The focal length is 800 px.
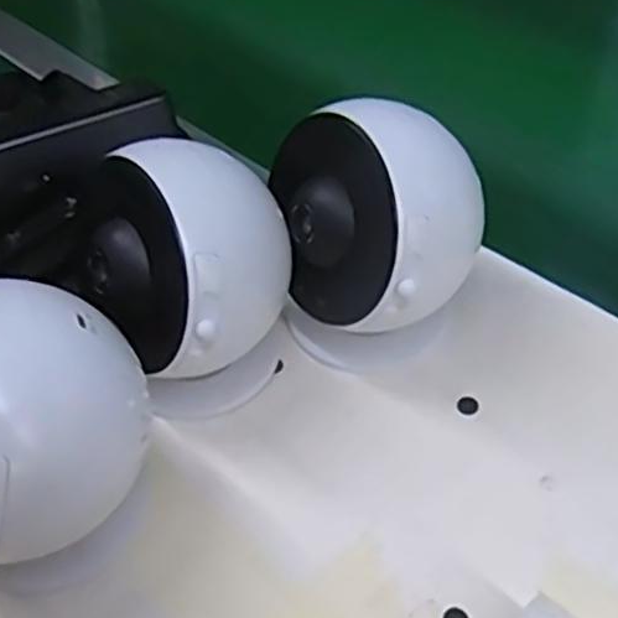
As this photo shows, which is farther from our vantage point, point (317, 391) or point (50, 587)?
point (317, 391)

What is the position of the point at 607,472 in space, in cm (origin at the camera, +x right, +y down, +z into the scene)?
(13.5, 7.4, 35.9)

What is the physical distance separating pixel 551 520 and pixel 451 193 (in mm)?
150

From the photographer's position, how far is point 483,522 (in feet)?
1.144

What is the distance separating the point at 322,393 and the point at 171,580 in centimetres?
11.7

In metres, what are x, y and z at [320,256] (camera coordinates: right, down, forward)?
(0.005, -0.024, 0.376)

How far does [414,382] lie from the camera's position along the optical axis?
0.405 meters

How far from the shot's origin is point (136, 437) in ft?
1.018

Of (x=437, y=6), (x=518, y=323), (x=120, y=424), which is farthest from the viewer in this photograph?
(x=437, y=6)

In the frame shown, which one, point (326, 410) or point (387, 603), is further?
point (326, 410)

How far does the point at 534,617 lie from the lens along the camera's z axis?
282 mm

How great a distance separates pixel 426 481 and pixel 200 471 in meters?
0.105

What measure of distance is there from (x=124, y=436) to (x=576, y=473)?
0.660 ft

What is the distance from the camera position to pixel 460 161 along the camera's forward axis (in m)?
0.367

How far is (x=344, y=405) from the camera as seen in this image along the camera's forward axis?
39.8 cm

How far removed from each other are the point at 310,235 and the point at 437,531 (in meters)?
0.144

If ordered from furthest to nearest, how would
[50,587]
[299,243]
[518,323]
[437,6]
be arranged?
[437,6], [518,323], [299,243], [50,587]

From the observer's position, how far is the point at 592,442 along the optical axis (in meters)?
0.371

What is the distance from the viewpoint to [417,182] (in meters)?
0.341

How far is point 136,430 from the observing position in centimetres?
30.9

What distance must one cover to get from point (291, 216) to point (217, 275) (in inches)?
2.33

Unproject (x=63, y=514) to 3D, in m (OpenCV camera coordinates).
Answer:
(-0.092, 0.077, 0.301)
